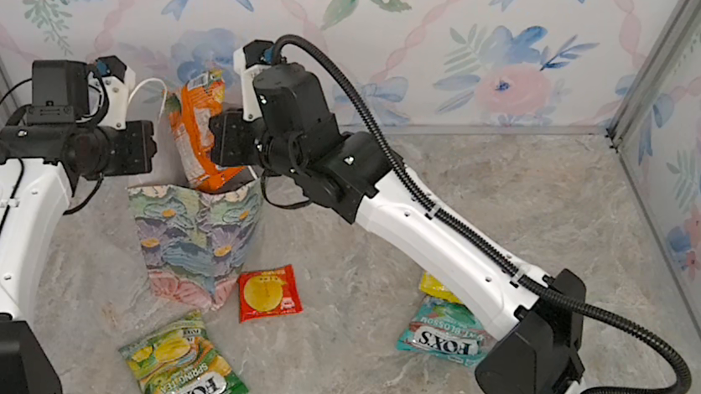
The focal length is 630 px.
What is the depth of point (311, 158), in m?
0.643
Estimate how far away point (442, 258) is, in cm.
57.7
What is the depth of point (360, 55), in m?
1.143
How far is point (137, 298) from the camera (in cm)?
99.6
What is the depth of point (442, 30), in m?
1.096
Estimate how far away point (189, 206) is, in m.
0.825
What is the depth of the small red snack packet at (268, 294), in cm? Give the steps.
Real span ≈ 10.1 cm
Opposite edges: (237, 299), (299, 288)
Apparent span = √((299 − 237)² + (299 − 288)²) = 63 px
Distance from the camera = focal length × real span ÷ apparent span = 630 × 10.1 ÷ 63 = 101.0 cm
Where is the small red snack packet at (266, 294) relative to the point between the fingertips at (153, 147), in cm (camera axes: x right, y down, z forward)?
15.3, 22.4, 11.5
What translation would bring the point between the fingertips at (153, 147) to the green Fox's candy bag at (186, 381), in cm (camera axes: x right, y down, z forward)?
4.4, 32.9, 0.9
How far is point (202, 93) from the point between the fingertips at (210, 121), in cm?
3.9
